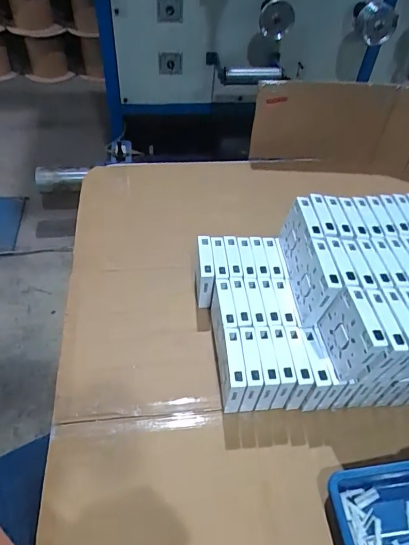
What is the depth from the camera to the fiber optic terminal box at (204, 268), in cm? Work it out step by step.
Edges: (206, 235), (202, 309)
True size across the view ≈ 12.2 cm
Size in the image = √((206 - 202)² + (309 - 235)²) = 74 px
Focal length ≈ 400 px
Distance = focal length × true size / size in the image = 400 × 12.2 / 74 = 65.9 cm
